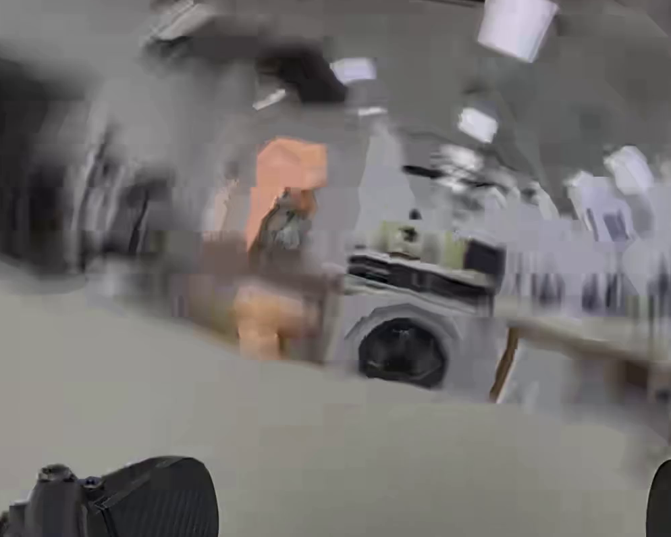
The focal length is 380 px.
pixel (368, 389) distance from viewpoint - 0.865 m
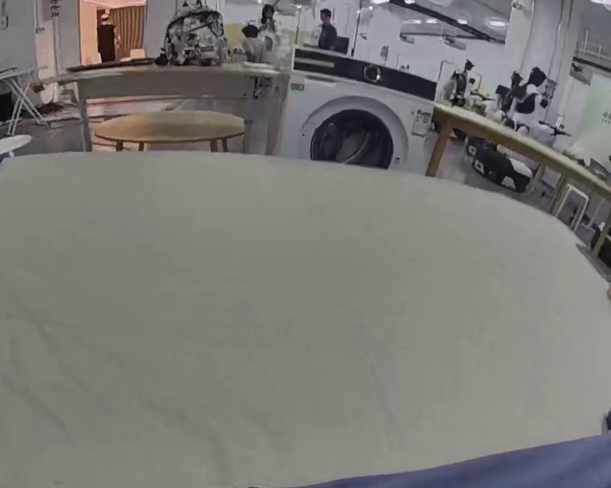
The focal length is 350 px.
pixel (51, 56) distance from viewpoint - 4.339 m
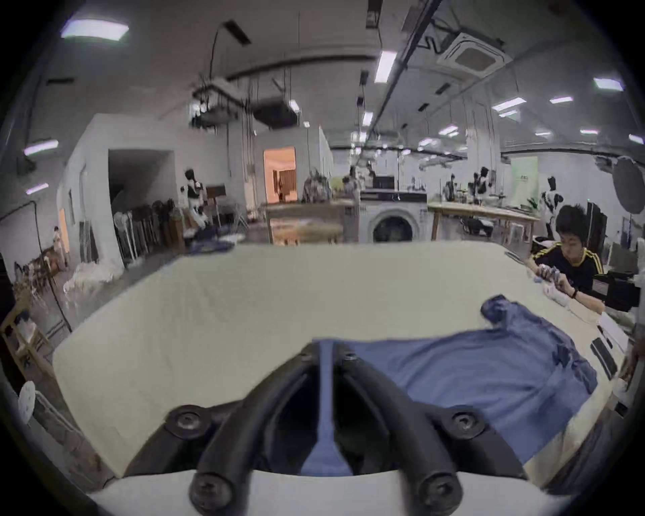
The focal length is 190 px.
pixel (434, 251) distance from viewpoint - 0.881 m
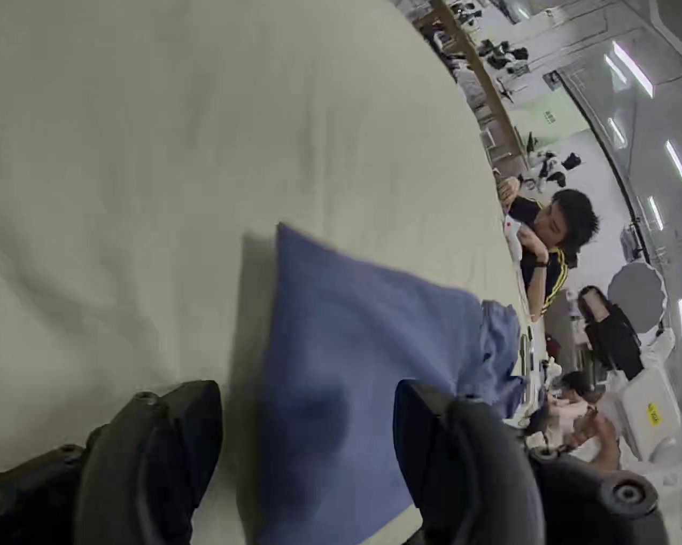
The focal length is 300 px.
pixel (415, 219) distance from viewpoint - 0.282 m
